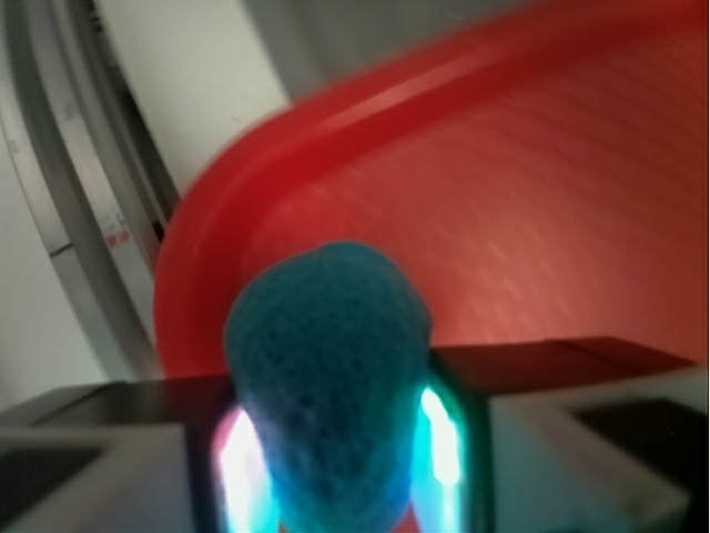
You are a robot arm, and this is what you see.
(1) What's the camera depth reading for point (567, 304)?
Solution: Roughly 0.106 m
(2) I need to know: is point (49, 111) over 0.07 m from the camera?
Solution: Yes
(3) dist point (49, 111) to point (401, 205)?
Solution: Roughly 0.103 m
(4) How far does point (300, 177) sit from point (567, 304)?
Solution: Roughly 0.086 m
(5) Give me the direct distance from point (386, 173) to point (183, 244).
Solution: Roughly 0.056 m
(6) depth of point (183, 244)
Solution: Roughly 0.091 m
